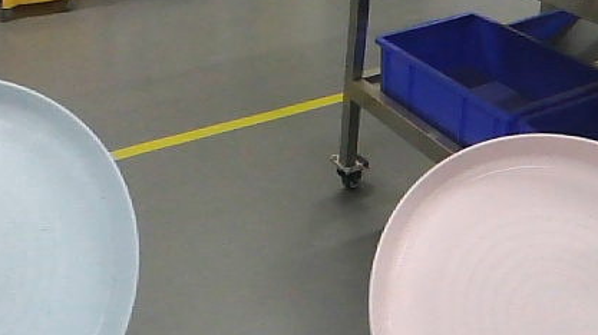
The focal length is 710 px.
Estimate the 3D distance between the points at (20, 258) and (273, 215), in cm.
176.1
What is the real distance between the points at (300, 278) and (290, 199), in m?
0.338
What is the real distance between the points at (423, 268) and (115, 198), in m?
0.169
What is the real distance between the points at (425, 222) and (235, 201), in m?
1.767
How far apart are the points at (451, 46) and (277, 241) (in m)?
0.739
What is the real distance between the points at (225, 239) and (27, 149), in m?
1.646
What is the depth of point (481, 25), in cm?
202.4
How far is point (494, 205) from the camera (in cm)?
38.7
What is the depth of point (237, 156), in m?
2.292
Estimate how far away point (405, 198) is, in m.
0.379
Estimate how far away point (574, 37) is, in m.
2.021
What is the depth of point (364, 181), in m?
2.200
